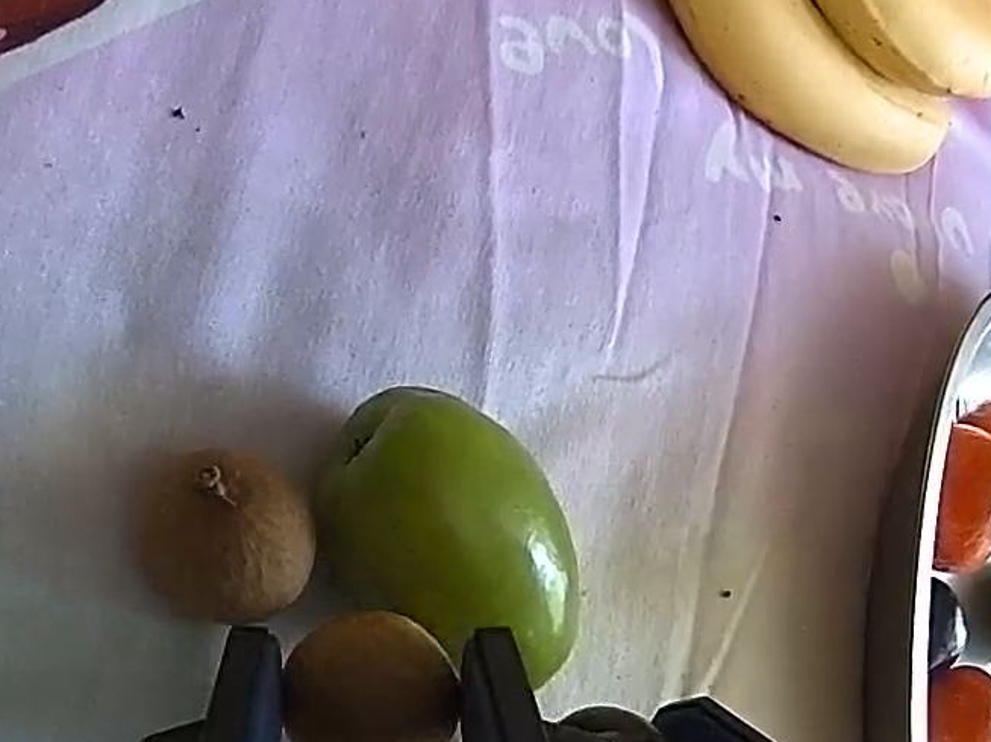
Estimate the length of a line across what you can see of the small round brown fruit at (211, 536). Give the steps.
Physical size ≈ 2.5 cm
Edge pixels: (137, 536), (314, 536)
Size in the image = 314 − 137 = 177 px
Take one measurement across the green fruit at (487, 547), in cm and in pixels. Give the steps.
Physical size ≈ 4.5 cm
Edge pixels: (333, 453), (577, 603)
Size in the image = √((577 − 333)² + (603 − 453)²) = 286 px
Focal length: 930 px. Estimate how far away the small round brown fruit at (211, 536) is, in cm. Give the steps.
Depth = focal length × physical size ÷ size in the image = 930 × 2.5 ÷ 177 = 13.1 cm
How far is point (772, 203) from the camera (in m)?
0.223
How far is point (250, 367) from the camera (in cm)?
15.0
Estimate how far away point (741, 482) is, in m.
0.198
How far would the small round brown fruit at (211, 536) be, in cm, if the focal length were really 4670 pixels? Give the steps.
Depth = focal length × physical size ÷ size in the image = 4670 × 2.5 ÷ 177 = 66.0 cm
